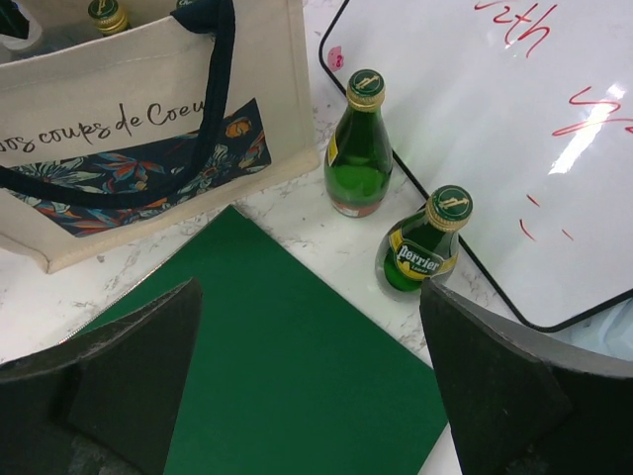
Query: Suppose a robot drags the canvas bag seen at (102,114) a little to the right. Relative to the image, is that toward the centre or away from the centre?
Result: toward the centre
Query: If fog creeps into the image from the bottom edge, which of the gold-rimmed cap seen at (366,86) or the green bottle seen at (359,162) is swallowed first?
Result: the green bottle
